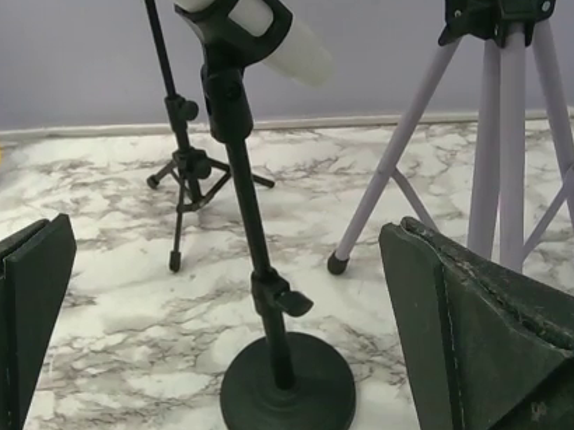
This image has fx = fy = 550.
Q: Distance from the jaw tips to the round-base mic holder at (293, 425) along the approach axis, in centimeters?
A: 3.4 centimeters
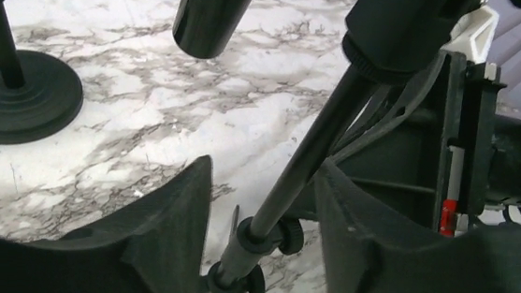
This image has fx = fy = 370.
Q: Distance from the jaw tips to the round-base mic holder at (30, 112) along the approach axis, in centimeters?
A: 13.9 centimeters
